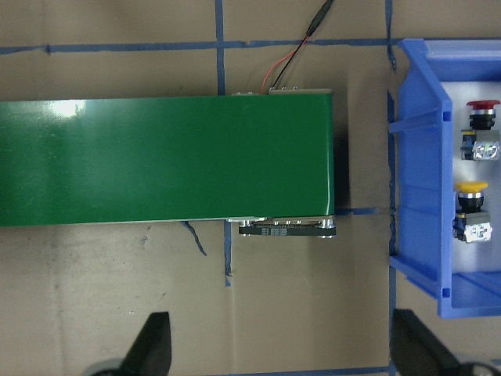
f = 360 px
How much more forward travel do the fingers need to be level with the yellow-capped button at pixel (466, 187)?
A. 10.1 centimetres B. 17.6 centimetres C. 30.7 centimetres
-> C
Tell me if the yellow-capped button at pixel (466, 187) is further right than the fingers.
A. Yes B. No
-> A
